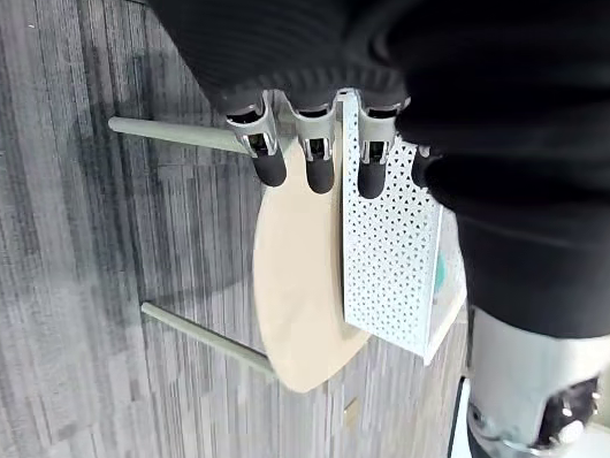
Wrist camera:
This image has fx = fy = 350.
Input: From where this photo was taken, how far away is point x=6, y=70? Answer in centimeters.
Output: 53.5 centimeters.
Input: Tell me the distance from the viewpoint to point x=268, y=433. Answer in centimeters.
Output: 116.8 centimeters.
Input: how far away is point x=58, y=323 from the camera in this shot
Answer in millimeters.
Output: 649 millimeters.
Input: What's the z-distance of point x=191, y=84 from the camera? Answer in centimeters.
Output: 74.2 centimeters.
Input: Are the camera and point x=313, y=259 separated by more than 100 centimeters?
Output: No.
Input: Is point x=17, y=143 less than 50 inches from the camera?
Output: Yes.
